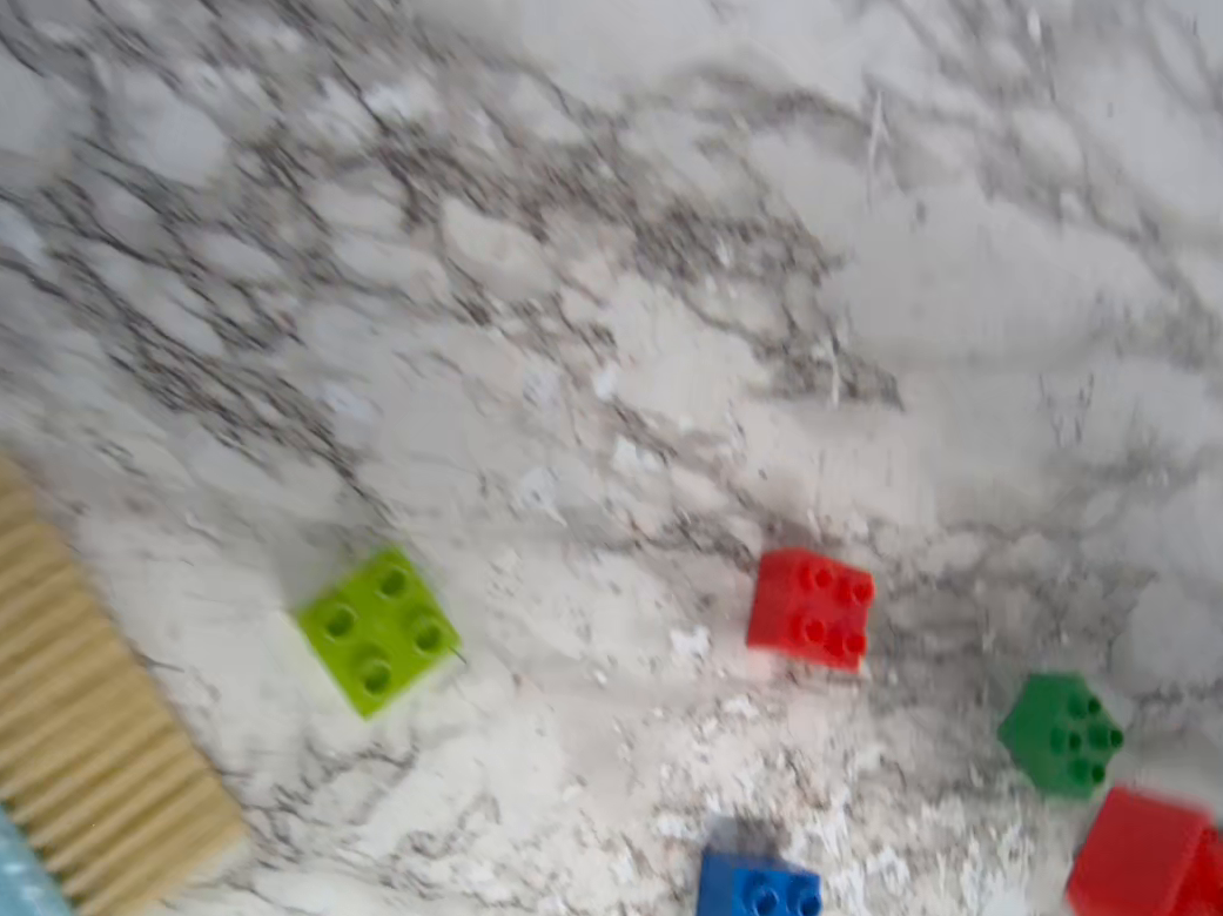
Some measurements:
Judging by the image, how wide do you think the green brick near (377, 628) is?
1.2 inches
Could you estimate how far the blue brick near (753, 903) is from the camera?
9.4 inches
